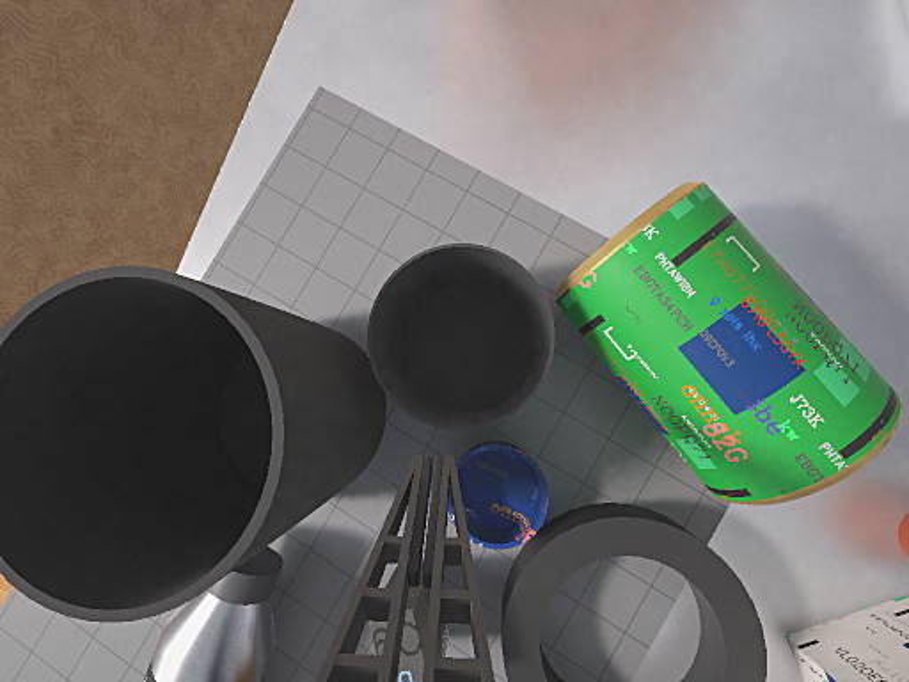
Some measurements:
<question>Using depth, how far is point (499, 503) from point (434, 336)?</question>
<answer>Roughly 87mm</answer>
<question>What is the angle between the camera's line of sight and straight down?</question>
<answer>Roughly 7 deg</answer>
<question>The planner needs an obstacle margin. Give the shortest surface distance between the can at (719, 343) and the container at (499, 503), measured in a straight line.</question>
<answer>Roughly 51mm</answer>
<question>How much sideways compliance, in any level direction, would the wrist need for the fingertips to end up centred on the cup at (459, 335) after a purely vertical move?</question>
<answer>Roughly 39mm</answer>
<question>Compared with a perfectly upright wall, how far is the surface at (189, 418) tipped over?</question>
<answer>Roughly 1 deg</answer>
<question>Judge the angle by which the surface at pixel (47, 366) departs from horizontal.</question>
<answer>Roughly 90 deg</answer>
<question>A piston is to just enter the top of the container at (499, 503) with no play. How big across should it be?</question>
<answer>Roughly 41mm</answer>
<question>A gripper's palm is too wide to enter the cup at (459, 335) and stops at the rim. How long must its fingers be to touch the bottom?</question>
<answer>Roughly 56mm</answer>
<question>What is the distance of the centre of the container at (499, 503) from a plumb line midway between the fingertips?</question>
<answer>Roughly 34mm</answer>
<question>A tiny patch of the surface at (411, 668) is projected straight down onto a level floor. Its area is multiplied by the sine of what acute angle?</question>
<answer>Roughly 90 deg</answer>
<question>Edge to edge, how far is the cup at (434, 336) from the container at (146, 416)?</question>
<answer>Roughly 12mm</answer>
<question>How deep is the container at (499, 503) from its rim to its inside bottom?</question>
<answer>Roughly 19mm</answer>
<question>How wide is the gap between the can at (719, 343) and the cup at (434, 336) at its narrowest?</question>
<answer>Roughly 8mm</answer>
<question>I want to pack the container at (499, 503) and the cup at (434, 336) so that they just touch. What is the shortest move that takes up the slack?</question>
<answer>Roughly 12mm</answer>
